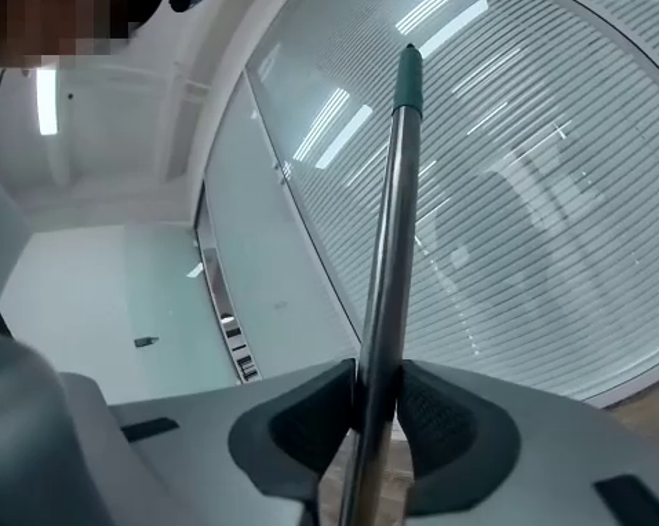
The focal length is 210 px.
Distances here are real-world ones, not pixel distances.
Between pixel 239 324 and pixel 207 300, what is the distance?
3.448ft

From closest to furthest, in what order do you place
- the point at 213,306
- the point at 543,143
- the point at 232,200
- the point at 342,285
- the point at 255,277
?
the point at 543,143 → the point at 342,285 → the point at 255,277 → the point at 232,200 → the point at 213,306

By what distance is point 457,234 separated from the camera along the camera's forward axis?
1.280ft

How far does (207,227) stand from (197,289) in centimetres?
65.0

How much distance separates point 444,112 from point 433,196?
0.684 ft

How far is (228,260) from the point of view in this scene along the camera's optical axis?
4.352ft

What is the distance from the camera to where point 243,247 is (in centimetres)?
112.5

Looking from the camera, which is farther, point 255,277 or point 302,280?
point 255,277

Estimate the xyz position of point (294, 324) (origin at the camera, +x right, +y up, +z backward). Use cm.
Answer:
(-14.6, -24.8, -84.1)

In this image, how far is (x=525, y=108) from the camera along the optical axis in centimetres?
23.9

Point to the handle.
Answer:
[390,233]

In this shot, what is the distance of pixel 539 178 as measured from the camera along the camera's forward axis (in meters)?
0.25

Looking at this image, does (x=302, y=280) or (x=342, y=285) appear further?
(x=302, y=280)

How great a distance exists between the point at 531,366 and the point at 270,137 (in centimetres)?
120.2

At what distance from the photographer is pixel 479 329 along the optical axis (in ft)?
1.21

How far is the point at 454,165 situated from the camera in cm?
37.3

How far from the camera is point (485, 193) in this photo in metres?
0.34

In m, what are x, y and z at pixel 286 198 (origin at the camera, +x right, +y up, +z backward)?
(-0.171, 0.244, -0.789)
